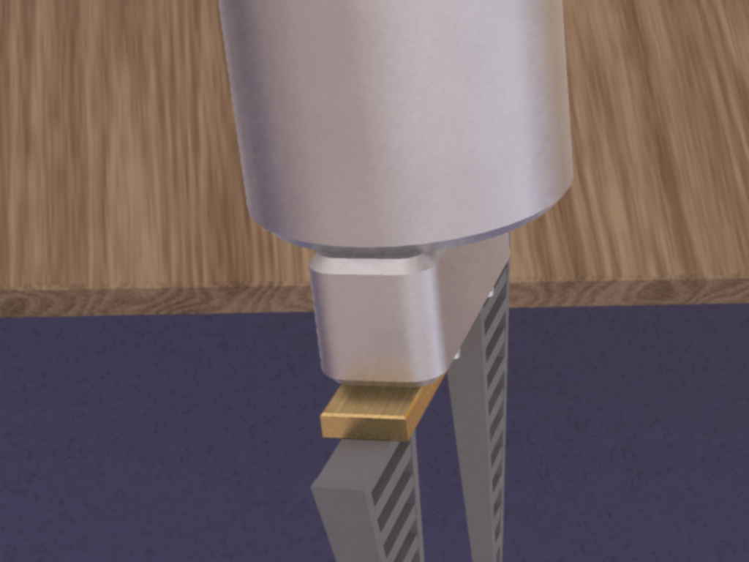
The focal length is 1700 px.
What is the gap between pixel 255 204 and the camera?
1.207ft

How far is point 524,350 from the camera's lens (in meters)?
1.601

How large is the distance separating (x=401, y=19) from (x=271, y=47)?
0.094 ft

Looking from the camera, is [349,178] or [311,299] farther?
[311,299]

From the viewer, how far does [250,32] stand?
1.135 feet

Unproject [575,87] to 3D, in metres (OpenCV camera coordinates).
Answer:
(0.099, -0.096, 0.845)

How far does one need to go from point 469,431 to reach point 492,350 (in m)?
0.022

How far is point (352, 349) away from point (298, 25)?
0.228 ft

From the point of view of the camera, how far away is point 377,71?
1.099 feet

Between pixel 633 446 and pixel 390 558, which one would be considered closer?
pixel 390 558

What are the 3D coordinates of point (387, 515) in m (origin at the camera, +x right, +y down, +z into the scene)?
(0.003, 0.049, 0.356)

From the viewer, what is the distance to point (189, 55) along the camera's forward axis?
81.7cm

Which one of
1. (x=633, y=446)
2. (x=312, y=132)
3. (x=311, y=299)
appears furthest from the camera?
(x=633, y=446)

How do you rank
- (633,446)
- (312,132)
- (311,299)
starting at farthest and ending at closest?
(633,446), (311,299), (312,132)

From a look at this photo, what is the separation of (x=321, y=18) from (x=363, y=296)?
5.9 centimetres

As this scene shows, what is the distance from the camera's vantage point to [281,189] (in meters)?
0.356

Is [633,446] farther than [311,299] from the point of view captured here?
Yes

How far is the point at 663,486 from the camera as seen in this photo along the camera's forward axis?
1556 millimetres

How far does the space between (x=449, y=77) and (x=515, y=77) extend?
0.016 metres

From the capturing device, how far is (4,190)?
30.16 inches

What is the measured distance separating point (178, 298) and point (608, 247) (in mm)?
203

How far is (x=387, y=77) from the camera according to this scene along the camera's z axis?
0.335 meters

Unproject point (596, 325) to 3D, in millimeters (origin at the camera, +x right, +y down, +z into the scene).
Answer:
(212, 42, 1627)
